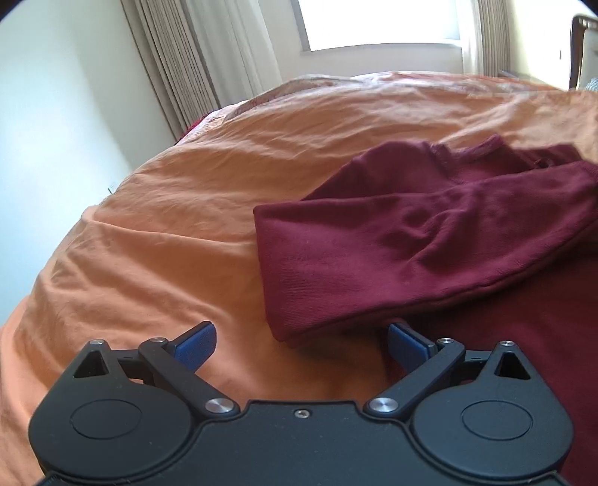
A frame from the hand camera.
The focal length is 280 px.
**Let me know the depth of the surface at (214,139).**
Roughly 40.5 centimetres.

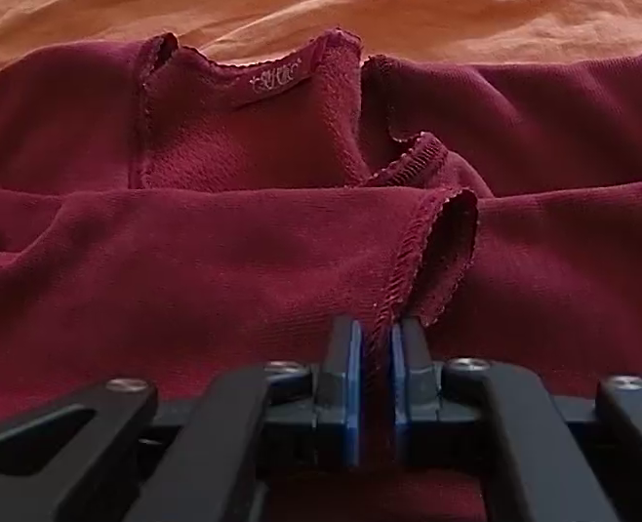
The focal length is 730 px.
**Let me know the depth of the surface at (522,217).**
Roughly 21.9 centimetres.

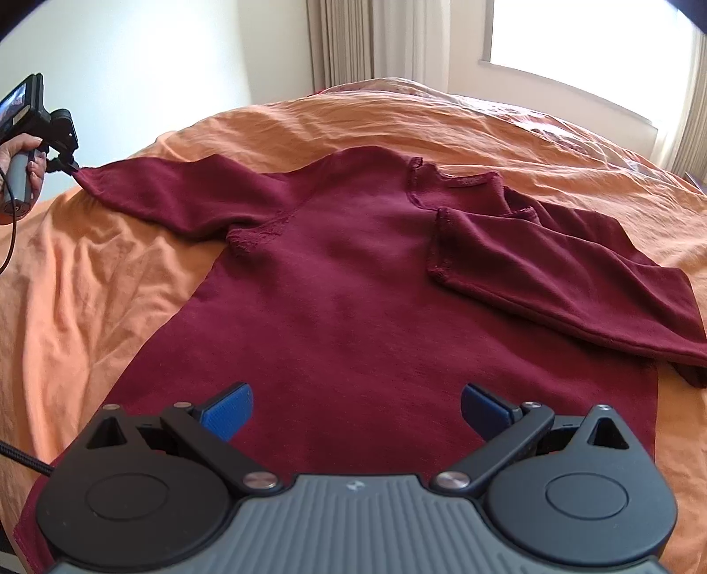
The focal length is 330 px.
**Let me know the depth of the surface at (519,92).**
Roughly 173.2 centimetres.

